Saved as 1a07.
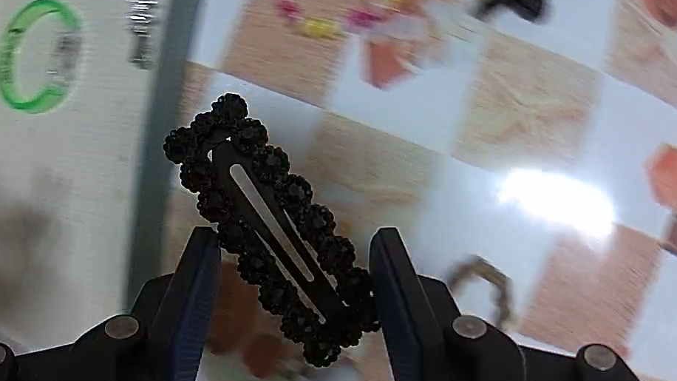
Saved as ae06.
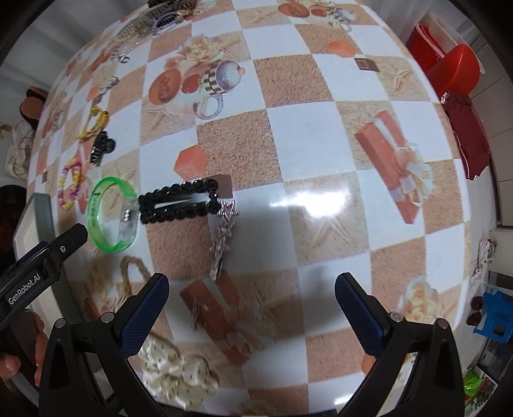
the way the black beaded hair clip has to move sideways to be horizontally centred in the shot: right.
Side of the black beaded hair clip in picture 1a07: left.
